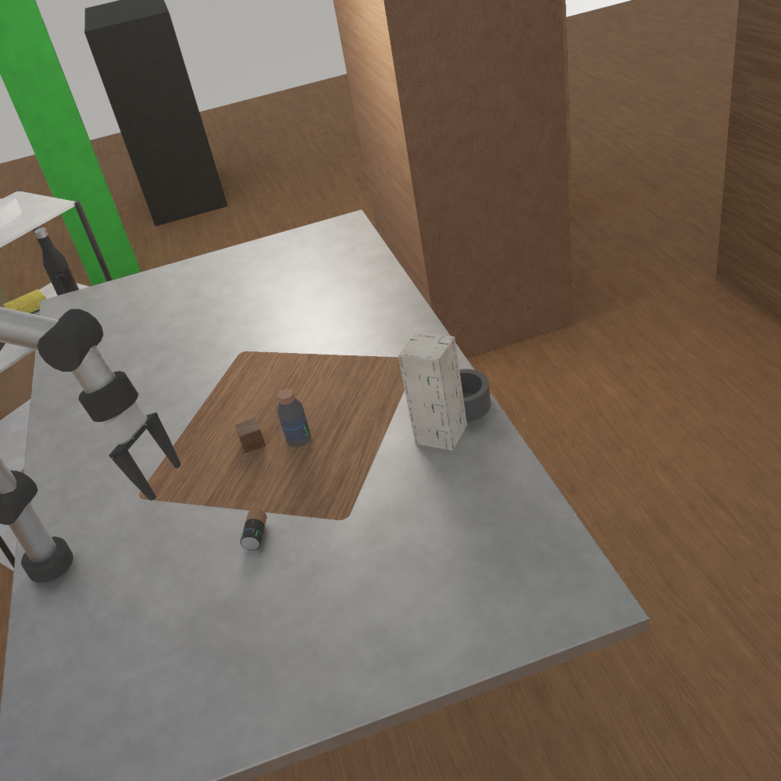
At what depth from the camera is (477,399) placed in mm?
1498

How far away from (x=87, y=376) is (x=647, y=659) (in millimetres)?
1354

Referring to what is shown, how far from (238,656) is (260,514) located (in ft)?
0.833

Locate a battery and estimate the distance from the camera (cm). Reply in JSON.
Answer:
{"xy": [253, 529], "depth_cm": 134.5}

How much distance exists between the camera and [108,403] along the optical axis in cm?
109.4

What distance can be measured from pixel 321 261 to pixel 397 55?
598mm

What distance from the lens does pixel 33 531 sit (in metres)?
1.328

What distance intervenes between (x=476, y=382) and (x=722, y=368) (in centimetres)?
132.6

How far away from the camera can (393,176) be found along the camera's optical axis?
2.624m

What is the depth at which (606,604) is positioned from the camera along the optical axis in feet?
3.809

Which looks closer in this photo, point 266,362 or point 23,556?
point 23,556

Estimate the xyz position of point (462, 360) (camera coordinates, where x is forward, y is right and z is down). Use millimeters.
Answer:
(1675, 145, -60)

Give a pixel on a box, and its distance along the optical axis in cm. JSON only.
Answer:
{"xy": [433, 390], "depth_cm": 139.3}

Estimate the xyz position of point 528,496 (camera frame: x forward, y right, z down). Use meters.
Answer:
(1.349, 0.223, 0.171)

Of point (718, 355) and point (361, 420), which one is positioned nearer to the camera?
point (361, 420)

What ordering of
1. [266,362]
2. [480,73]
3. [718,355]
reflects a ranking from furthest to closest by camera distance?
1. [718,355]
2. [480,73]
3. [266,362]

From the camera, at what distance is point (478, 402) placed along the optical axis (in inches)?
59.15

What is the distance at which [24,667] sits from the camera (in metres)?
1.239

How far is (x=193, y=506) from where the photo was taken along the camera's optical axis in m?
1.460
